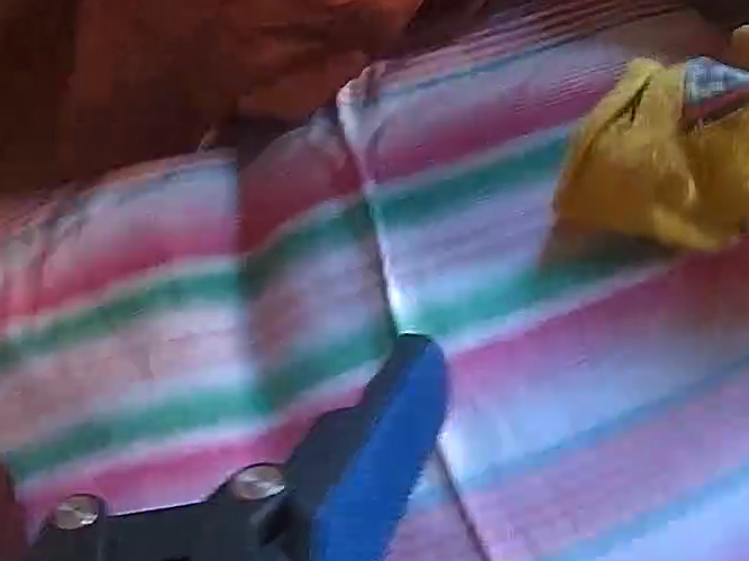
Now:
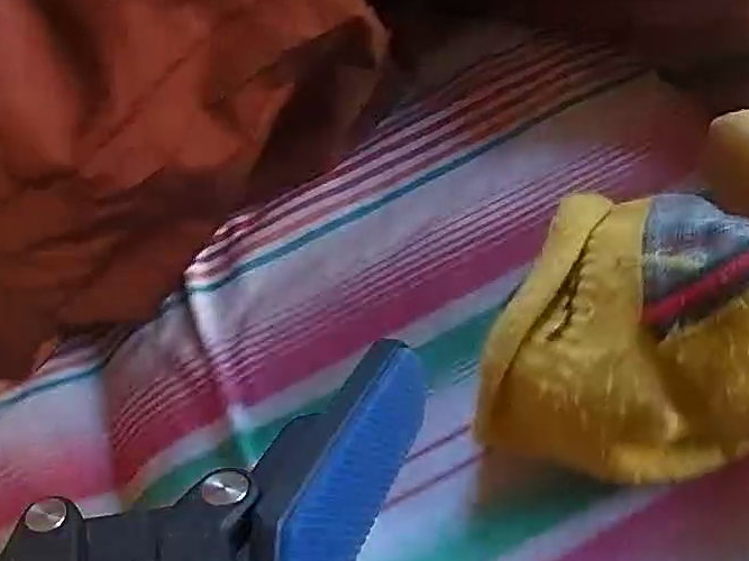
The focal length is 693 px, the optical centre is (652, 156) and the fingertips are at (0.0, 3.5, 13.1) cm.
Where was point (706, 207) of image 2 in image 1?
[724, 66]
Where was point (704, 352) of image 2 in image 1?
[716, 140]
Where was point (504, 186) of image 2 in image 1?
[583, 64]
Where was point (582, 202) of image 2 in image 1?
[646, 60]
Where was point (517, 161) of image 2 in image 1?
[593, 50]
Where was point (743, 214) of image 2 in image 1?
[747, 71]
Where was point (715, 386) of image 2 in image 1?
[721, 165]
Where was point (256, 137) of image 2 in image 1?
out of view
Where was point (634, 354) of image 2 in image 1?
[671, 139]
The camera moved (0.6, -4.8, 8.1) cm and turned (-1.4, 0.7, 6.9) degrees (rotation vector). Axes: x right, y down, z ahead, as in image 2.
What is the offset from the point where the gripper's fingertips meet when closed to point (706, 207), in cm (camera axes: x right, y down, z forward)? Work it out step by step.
Match in image 1: (724, 66)
Lens distortion: small
With the camera's turn undone = (724, 66) rotated by (1.4, -0.7, -6.9) degrees = (703, 41)
Parallax in y = 41 − 207 = -166 px
Pixels from centre = 41 − 156 = -115 px
Depth = (focal length × move down − pixels from centre × move ahead) ÷ parallax = (693 × (-4.8) − (-115) × 8.1) ÷ (-166) = (-3326.4 − (-931.5)) ÷ (-166) = -2394.9 ÷ (-166) = 14.4 cm
Right of the camera = (x − centre x) × depth ÷ focal length = (706 − 652) × 14.4 ÷ 693 = 1.1 cm
Down from the camera = (y − centre y) × depth ÷ focal length = (207 − 156) × 14.4 ÷ 693 = 1.1 cm
Offset = (right, down, depth) − fingertips = (1.1, 1.1, 14.4) − (0.0, 3.5, 13.1) = (1.1, -2.4, 1.3) cm
If I closed now, would that point be between the fingertips? no
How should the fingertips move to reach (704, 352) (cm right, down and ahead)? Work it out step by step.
Match in image 1: (716, 140)
Lens distortion: small
With the camera's turn undone = (716, 140) rotated by (1.4, -0.7, -6.9) degrees = (704, 116)
Parallax in y = 116 − 352 = -236 px
Pixels from centre = 116 − 156 = -40 px
Depth = (focal length × move down − pixels from centre × move ahead) ÷ parallax = (693 × (-4.8) − (-40) × 8.1) ÷ (-236) = (-3326.4 − (-324)) ÷ (-236) = -3002.4 ÷ (-236) = 12.7 cm
Right of the camera = (x − centre x) × depth ÷ focal length = (704 − 652) × 12.7 ÷ 693 = 1.0 cm
Down from the camera = (y − centre y) × depth ÷ focal length = (352 − 156) × 12.7 ÷ 693 = 3.6 cm
Offset = (right, down, depth) − fingertips = (1.0, 3.6, 12.7) − (0.0, 3.5, 13.1) = (1.0, 0.1, -0.4) cm
If I closed now, would that point be between the fingertips? yes
